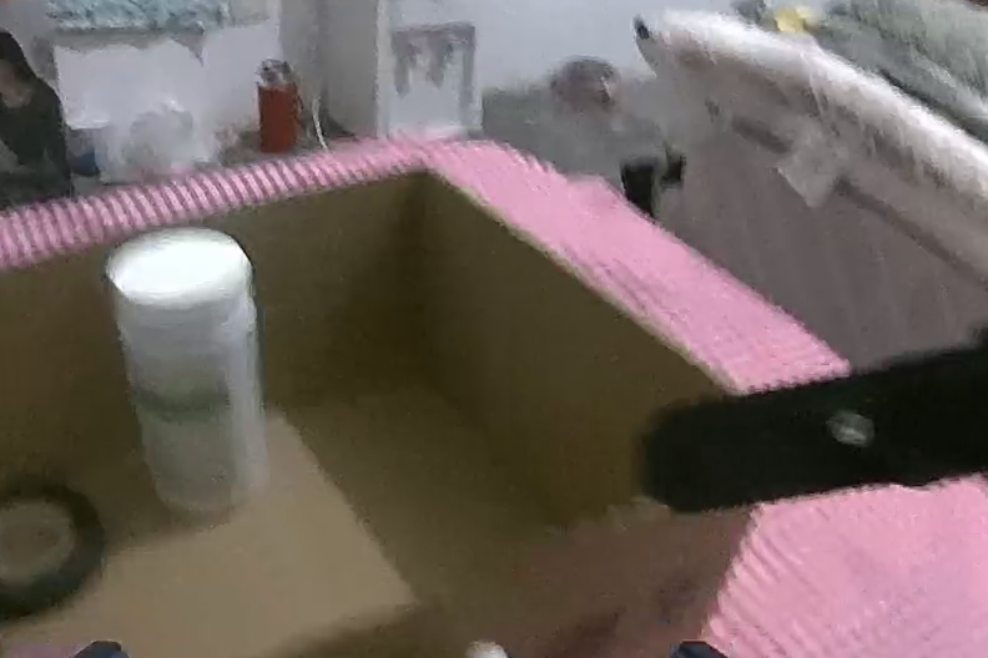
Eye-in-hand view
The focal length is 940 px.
Operator: To drag a selection box from the center of the black tape roll to the center of the white bottle at (192, 386) in top-origin pixel coordinates, would the y displacement be positive or negative?
Robot: negative
Operator: For a person standing opposite the camera and facing it, which side of the black tape roll is the white bottle at (192, 386) on from their point of view, right or left?
Robot: left
Operator: To crop away whatever lies beyond the white bottle at (192, 386), on the side opposite the black tape roll, which edge of the image would you trim, left or right?
Robot: right
